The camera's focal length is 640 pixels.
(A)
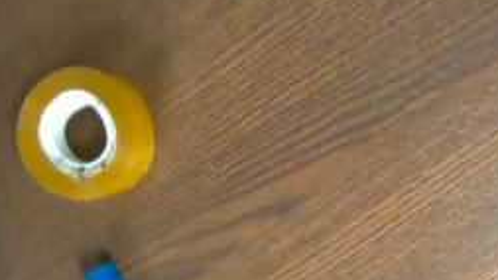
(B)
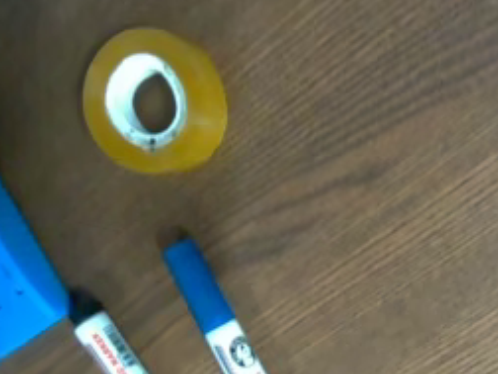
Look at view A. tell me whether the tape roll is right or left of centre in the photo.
Left.

